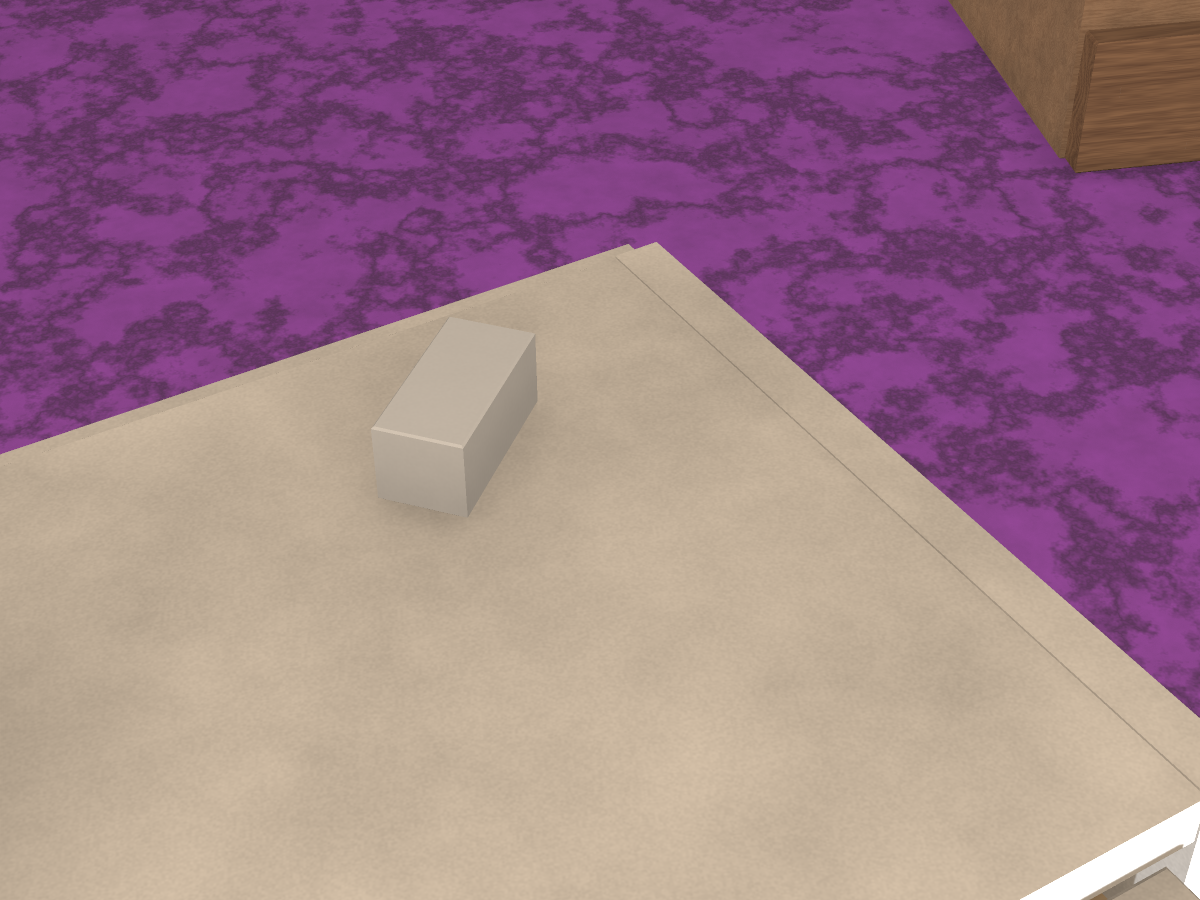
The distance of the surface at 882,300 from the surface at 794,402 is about 2.2m.
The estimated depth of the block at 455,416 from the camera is 0.4m.
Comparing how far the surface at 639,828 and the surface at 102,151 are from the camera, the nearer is the surface at 639,828.
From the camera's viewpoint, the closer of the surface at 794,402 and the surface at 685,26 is the surface at 794,402.
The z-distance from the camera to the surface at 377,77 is 3.1m.
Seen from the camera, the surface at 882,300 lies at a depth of 2.6m.
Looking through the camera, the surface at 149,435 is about 0.4m away.
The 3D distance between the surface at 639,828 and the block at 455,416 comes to 0.1m.
